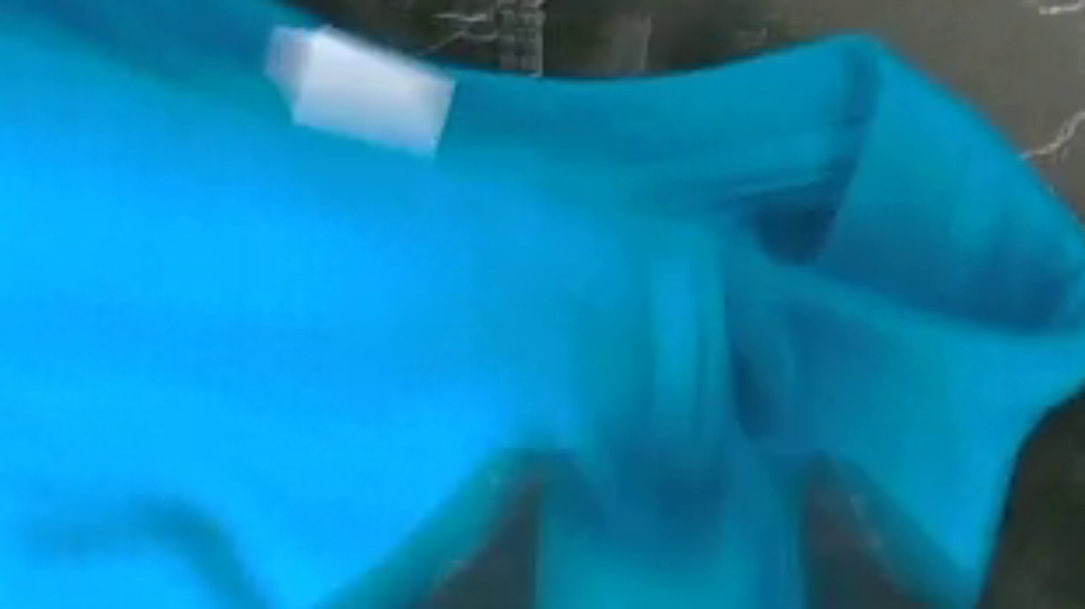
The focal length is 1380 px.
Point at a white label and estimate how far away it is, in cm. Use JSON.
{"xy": [344, 85], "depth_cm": 20.9}
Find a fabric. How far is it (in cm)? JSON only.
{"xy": [33, 390], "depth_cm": 18.8}
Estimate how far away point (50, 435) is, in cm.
19.3
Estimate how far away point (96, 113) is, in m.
0.174
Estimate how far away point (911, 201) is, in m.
0.204
